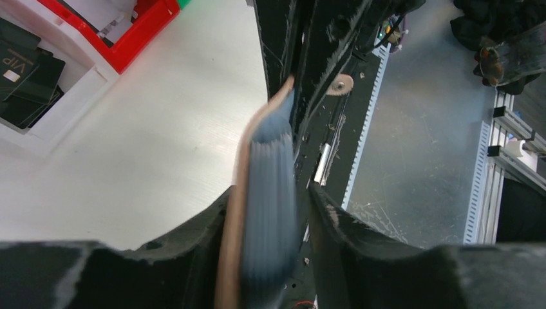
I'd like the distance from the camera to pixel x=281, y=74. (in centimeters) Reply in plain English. Looks like 13.1 centimetres.
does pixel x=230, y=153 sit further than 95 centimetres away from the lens no
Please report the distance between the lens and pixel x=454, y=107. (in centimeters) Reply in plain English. About 65.4 centimetres from the camera.
